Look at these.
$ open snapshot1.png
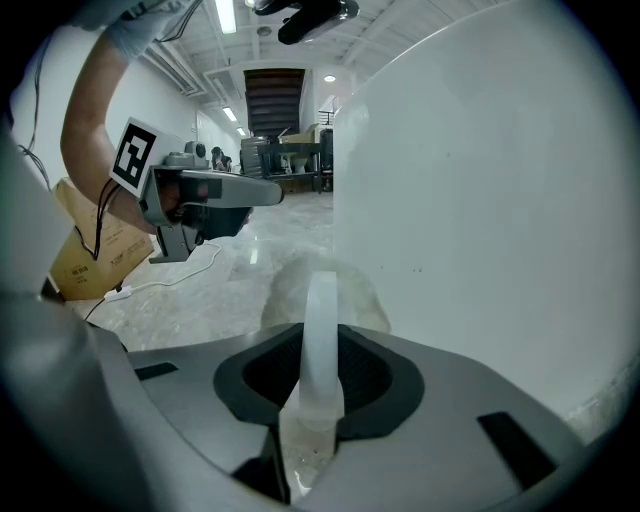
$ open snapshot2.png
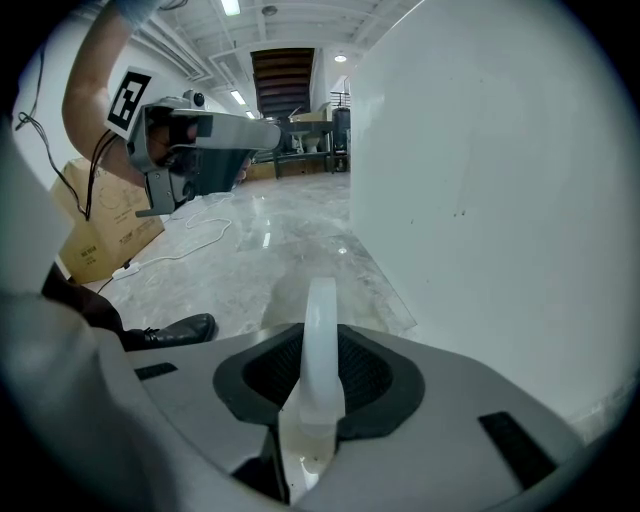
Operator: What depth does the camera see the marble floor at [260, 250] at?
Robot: 50.5 cm.
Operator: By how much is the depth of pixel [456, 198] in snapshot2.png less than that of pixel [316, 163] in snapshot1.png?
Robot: 256.2 cm.
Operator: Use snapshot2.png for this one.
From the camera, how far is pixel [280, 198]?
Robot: 113.5 cm.
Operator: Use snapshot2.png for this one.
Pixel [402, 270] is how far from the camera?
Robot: 29.3 cm.
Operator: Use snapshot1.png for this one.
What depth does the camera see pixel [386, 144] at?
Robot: 22.8 cm.
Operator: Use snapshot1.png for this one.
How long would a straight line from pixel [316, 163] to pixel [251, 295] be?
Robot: 292.6 cm.
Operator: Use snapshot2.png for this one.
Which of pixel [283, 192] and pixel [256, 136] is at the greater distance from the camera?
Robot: Pixel [283, 192].
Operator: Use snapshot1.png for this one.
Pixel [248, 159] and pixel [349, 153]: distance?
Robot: 306.2 cm.
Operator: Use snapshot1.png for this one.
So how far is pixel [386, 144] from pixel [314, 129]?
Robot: 308.4 cm.
